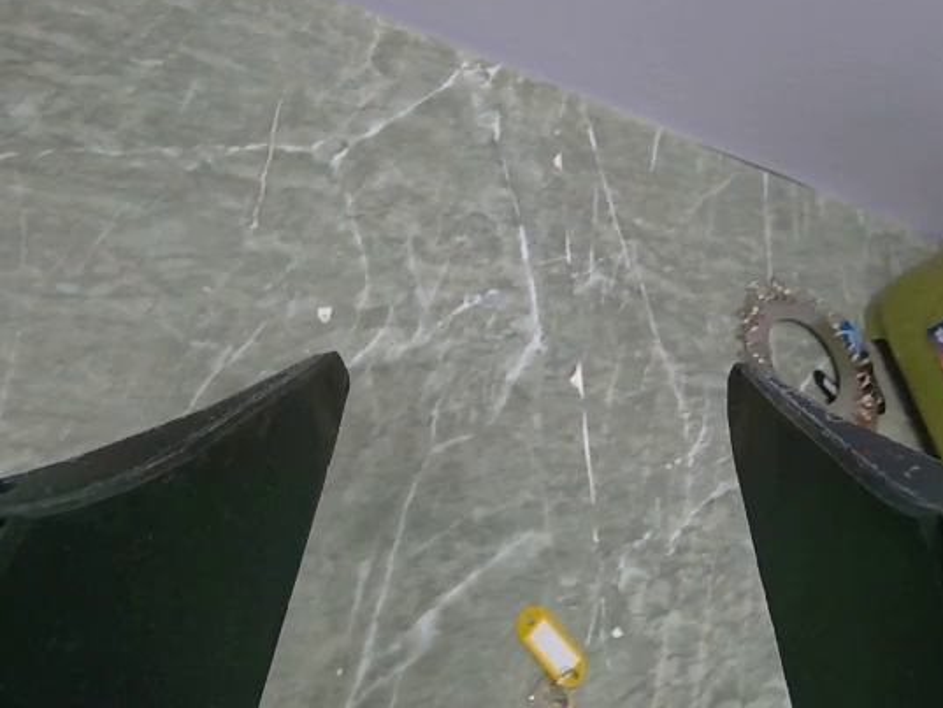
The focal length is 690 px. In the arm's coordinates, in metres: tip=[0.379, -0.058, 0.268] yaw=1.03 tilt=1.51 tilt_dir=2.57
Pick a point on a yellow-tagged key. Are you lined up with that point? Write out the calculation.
Yellow-tagged key: at (548, 642)
Going straight down, the gripper lands at: (273, 588)
Gap right in the image ≈ 0.151 m
Gap up in the image ≈ -0.010 m
Image right, in the arm's axes = (cos(yaw), sin(yaw)) = (cos(1.03), sin(1.03)) = (0.515, 0.857)
Image up, in the arm's axes = (-sin(yaw), cos(yaw)) = (-0.857, 0.515)
Move = gap right × image right + gap up × image up = 0.151 × (0.515, 0.857) + (-0.010) × (-0.857, 0.515) = (0.086, 0.124) m
New position = tip + move = (0.379, -0.058) + (0.086, 0.124) = (0.465, 0.066) m
Length of the move = √(0.086² + 0.124²) = 0.151 m
Lined up (within 0.02 m)? 0.151 ≥ 0.02, so no
